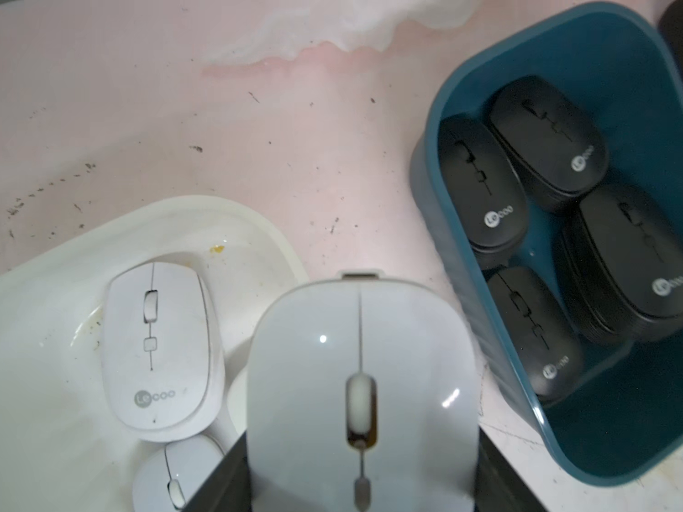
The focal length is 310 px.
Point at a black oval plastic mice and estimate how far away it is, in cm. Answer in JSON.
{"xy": [539, 329], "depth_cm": 20.5}
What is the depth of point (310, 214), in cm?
20.9
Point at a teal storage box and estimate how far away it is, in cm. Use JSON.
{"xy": [652, 392], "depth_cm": 21.6}
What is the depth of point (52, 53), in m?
0.182
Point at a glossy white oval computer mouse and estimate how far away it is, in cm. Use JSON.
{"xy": [174, 472], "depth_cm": 17.8}
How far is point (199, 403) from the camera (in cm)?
17.3
